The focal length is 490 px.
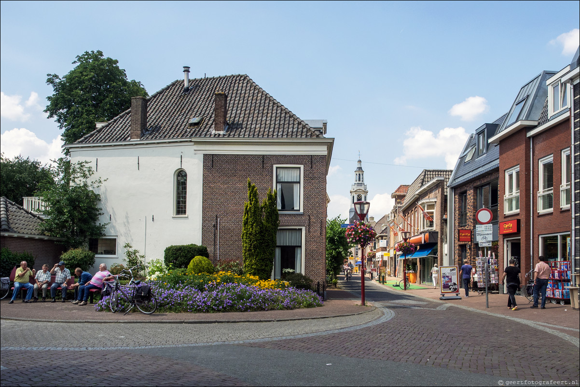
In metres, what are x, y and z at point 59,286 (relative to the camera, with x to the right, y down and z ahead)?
(-7.37, 2.97, 15.68)

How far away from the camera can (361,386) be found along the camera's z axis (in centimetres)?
593

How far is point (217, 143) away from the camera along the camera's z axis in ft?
72.2

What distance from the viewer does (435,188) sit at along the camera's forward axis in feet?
121

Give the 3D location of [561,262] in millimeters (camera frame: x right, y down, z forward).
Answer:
(9826, 2502, 17750)

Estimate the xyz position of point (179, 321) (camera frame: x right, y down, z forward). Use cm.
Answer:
(-274, 319, 1222)

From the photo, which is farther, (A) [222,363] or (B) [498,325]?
(B) [498,325]

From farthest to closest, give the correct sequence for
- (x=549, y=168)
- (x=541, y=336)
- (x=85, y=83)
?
(x=85, y=83) > (x=549, y=168) > (x=541, y=336)

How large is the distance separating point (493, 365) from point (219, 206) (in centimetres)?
1578

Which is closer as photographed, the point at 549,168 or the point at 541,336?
the point at 541,336

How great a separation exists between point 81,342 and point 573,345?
7.72 m

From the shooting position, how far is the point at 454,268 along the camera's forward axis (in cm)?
2259

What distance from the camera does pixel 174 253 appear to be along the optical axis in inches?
819

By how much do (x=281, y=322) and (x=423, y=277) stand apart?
31.3 m

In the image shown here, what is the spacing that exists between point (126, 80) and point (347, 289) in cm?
1989

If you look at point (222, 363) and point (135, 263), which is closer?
point (222, 363)

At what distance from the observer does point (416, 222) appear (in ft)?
144

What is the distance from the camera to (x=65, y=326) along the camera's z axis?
10742 mm

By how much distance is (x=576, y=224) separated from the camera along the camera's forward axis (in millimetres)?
15273

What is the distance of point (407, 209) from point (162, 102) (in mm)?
31328

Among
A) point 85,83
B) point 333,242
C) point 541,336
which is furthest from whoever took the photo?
point 333,242

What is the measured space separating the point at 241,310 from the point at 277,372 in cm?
816

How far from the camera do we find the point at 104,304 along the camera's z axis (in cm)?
1403
